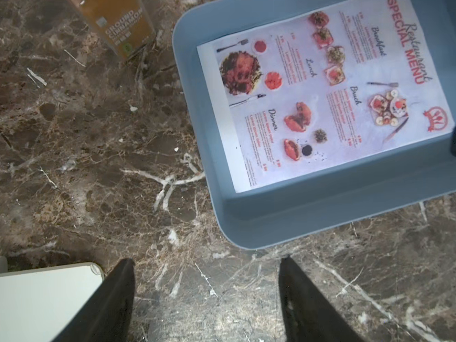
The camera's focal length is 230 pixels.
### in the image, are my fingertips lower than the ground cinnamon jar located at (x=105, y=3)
yes

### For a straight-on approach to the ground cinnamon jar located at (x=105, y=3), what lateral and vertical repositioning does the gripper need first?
67 millimetres to the left and 95 millimetres up

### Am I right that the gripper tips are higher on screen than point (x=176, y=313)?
yes

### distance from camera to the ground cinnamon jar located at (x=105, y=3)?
156 millimetres

